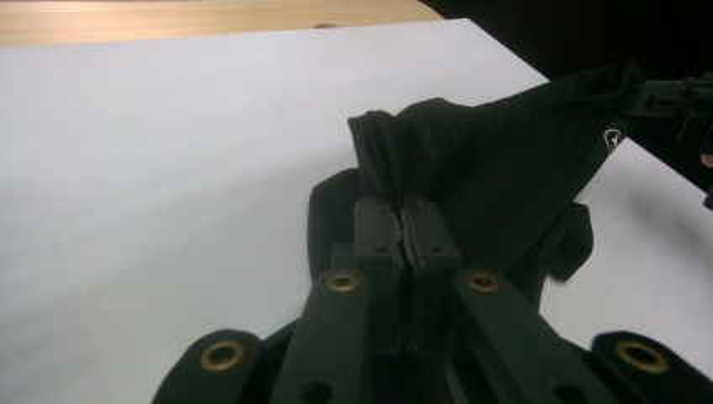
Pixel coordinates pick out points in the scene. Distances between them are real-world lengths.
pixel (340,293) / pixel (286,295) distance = 13.9cm
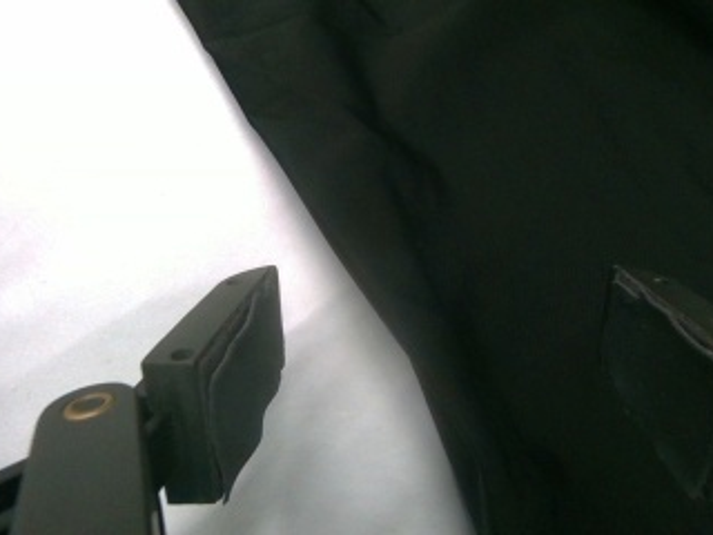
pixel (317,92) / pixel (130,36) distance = 6.7cm
